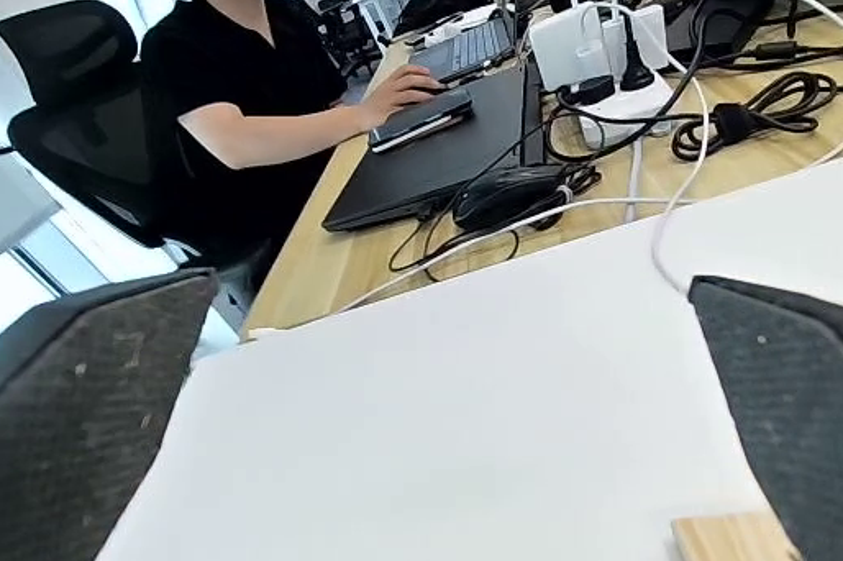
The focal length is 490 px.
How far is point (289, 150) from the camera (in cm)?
85.9
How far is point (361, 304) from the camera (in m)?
0.441
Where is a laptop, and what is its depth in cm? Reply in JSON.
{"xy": [392, 197], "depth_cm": 53.8}
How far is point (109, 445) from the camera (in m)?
0.064
